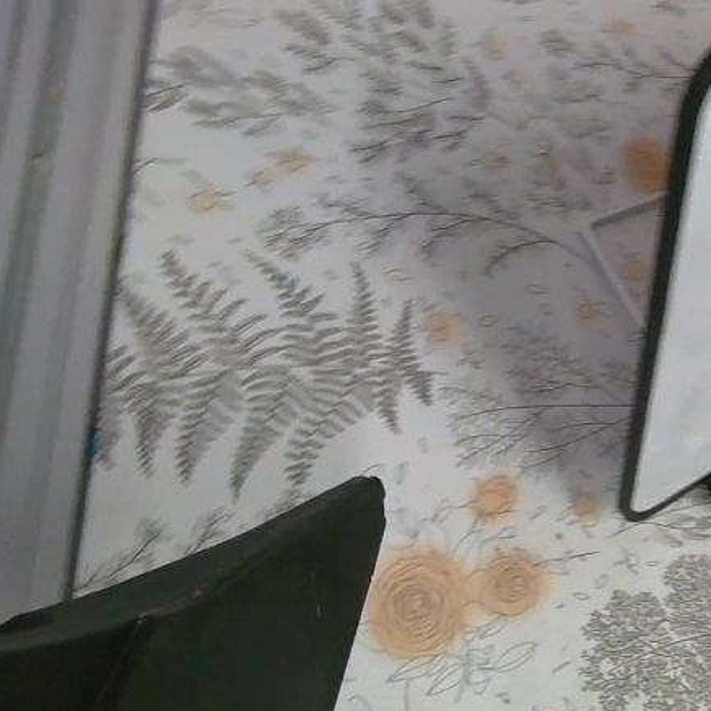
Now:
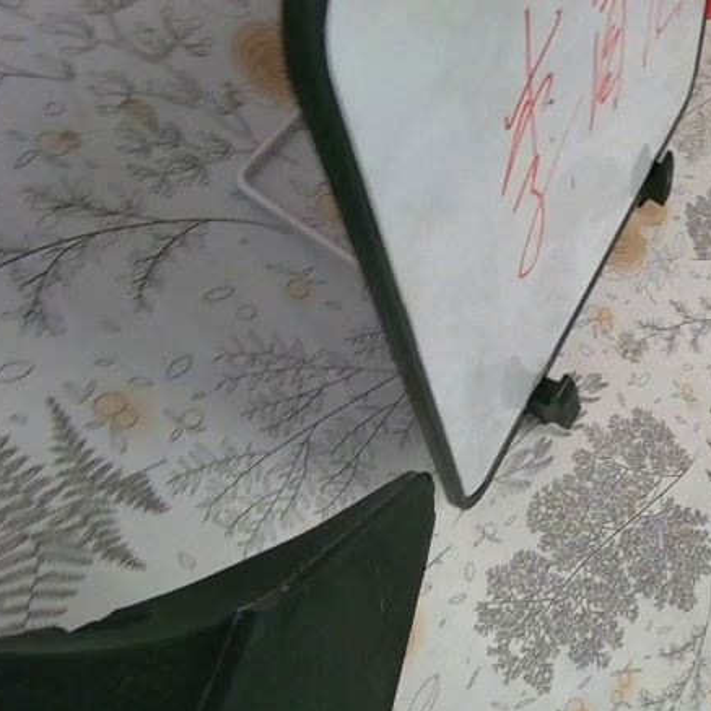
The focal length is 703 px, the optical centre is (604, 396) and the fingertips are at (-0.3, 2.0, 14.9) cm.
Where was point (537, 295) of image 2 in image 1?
out of view
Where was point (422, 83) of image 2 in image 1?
out of view
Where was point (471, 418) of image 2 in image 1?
[668, 439]
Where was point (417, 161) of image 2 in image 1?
out of view
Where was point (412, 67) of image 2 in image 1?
out of view
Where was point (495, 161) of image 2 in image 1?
out of view
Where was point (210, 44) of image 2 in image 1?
[610, 140]
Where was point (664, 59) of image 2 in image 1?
out of view
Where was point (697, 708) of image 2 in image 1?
out of view
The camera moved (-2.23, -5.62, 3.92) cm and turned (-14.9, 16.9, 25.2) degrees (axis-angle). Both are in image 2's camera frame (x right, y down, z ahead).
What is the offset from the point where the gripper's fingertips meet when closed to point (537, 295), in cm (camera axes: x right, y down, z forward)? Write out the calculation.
In image 1: out of view, so can't triangulate
Depth by eye ≈ 26.2 cm
Right of the camera = (x - centre x) * depth / focal length = (537 - 604) * 26.2 / 703 = -2.5 cm
Down from the camera = (y - centre y) * depth / focal length = (295 - 396) * 26.2 / 703 = -3.8 cm
Offset = (right, down, depth) - fingertips = (-2.5, -3.8, 26.2) - (-0.3, 2.0, 14.9) = (-2.2, -5.8, 11.3) cm
Between the fingers? no
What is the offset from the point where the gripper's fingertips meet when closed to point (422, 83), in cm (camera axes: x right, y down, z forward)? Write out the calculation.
In image 1: out of view, so can't triangulate
Depth by eye ≈ 13.9 cm
Right of the camera = (x - centre x) * depth / focal length = (422 - 604) * 13.9 / 703 = -3.6 cm
Down from the camera = (y - centre y) * depth / focal length = (83 - 396) * 13.9 / 703 = -6.2 cm
Offset = (right, down, depth) - fingertips = (-3.6, -6.2, 13.9) - (-0.3, 2.0, 14.9) = (-3.3, -8.2, -1.0) cm
Between the fingers? no
